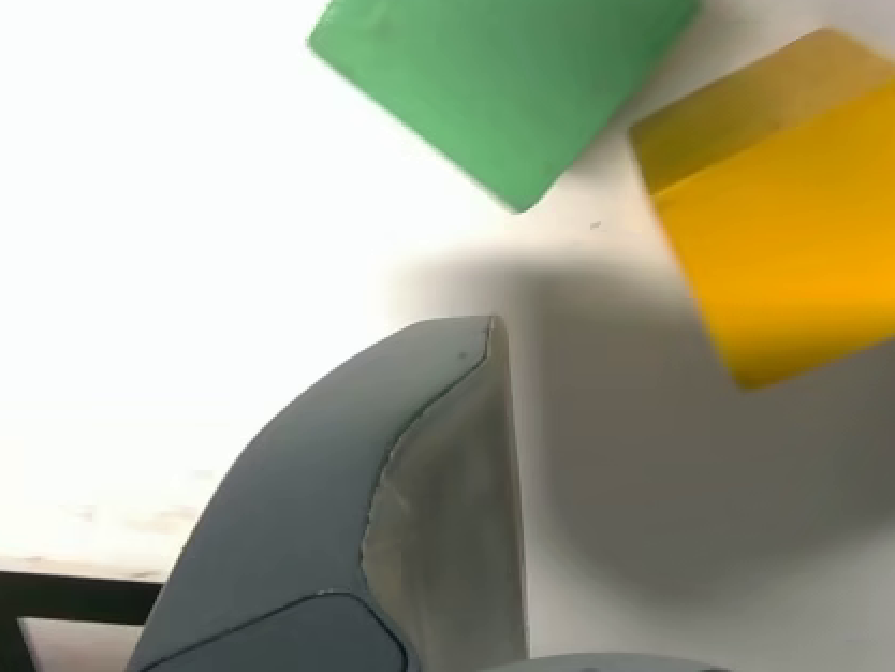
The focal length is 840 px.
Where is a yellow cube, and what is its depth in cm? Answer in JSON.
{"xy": [793, 177], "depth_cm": 12.2}
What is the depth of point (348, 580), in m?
0.076
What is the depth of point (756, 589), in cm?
22.2
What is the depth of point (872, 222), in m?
0.125
